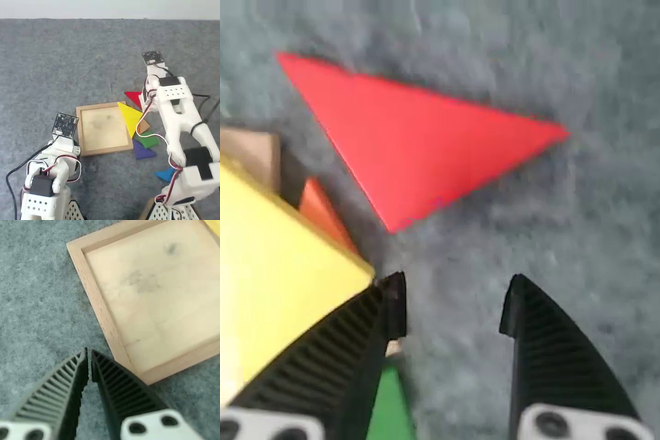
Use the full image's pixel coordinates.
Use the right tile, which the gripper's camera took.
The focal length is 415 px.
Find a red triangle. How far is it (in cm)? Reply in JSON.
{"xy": [418, 138], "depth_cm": 13.7}
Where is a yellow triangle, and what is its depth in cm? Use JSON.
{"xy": [271, 265], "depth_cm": 14.5}
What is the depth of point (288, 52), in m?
0.14
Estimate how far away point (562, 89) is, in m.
0.14
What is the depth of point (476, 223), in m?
0.15
